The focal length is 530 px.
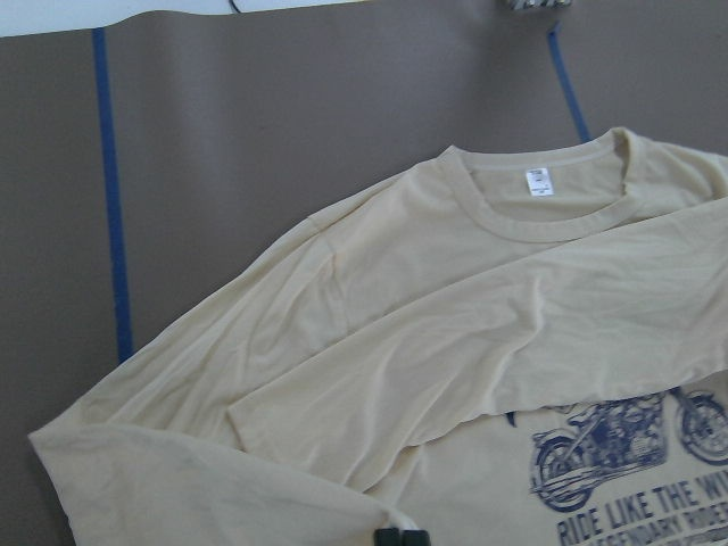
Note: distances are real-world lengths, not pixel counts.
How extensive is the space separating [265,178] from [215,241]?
0.067 metres

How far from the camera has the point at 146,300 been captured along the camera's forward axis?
0.384 m

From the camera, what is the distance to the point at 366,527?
219 mm

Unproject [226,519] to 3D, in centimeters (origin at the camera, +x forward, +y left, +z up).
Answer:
(26.8, 7.0, -12.3)

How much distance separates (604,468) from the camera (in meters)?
0.374

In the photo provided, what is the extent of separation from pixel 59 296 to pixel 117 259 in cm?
4.6

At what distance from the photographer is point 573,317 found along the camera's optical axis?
1.341ft

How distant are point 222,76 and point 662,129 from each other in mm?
419

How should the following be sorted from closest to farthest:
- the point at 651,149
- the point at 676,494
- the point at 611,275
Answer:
the point at 676,494 < the point at 611,275 < the point at 651,149

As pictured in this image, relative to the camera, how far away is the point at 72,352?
0.365m

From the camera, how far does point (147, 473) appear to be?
0.997 feet

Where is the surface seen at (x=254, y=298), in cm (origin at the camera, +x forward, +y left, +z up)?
(39.1, 8.2, -1.7)

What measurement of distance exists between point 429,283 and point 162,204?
0.707 ft

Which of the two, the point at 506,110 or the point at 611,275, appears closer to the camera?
the point at 611,275

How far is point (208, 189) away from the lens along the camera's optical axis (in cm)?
41.8

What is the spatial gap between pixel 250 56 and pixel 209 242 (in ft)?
0.573

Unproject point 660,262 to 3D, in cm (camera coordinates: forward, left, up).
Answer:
(42.9, -24.0, 1.1)

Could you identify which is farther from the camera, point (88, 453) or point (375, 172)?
point (375, 172)

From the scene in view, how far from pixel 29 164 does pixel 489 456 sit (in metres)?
0.400

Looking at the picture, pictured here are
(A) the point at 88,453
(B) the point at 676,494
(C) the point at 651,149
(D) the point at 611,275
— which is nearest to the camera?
(A) the point at 88,453

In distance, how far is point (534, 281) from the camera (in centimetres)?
41.0

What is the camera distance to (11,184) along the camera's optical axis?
391 mm
